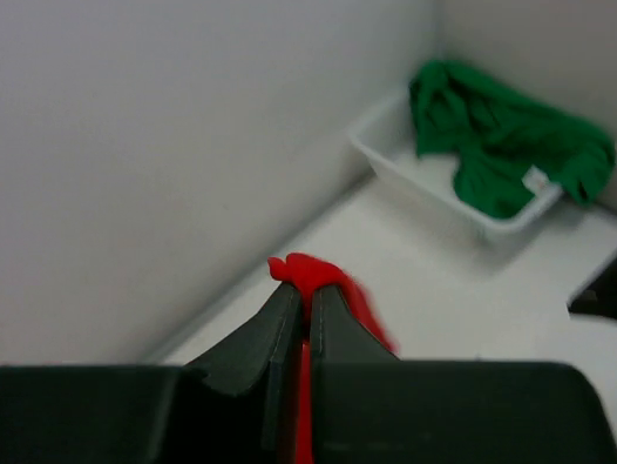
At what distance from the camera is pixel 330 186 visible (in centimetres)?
86.5

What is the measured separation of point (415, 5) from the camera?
2.463 ft

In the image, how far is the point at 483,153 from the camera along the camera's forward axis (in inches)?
31.24

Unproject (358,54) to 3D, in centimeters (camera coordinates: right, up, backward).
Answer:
(8.0, 28.4, -73.1)

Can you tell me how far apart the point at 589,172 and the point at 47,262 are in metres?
0.762

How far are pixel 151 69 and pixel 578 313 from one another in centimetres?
51.0

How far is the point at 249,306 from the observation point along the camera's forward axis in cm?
77.1

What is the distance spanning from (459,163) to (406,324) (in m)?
0.336

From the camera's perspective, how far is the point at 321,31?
26.04 inches

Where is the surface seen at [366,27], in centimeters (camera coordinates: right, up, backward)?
(9.1, 31.9, -71.2)

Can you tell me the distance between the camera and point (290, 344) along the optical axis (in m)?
0.092

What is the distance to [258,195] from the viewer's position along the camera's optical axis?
755mm

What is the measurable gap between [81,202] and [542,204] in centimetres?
62.1

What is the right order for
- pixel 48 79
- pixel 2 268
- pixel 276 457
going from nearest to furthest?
pixel 276 457, pixel 48 79, pixel 2 268

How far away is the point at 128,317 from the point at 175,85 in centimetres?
36.1

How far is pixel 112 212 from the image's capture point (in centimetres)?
59.8

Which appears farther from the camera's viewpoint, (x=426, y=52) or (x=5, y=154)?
(x=426, y=52)

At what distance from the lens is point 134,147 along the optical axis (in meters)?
0.573

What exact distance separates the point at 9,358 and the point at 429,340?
577mm

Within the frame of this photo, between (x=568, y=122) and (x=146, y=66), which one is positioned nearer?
(x=146, y=66)

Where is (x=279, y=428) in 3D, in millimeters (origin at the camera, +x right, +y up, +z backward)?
(-4, -29, -67)

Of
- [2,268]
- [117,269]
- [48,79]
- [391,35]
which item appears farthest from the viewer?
[391,35]

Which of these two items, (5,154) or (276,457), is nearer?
(276,457)
